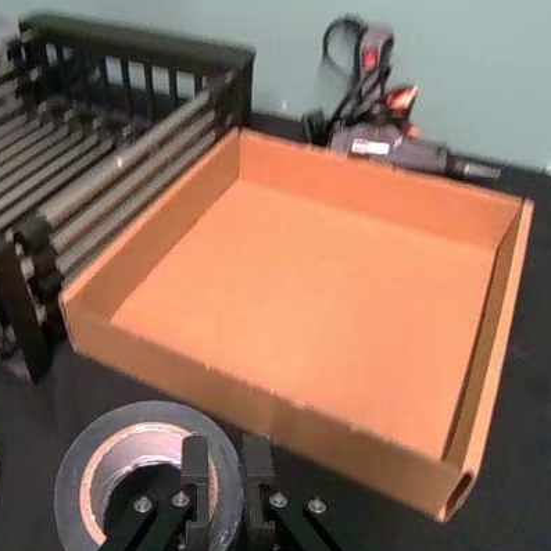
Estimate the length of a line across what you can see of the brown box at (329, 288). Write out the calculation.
True size ≈ 20.4 cm
Opposite edges: (150, 205), (501, 369)
Apparent size = √((501 − 150)² + (369 − 205)²) = 387 px
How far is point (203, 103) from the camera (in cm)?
35.5
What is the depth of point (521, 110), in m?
0.40
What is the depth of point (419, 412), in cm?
26.7
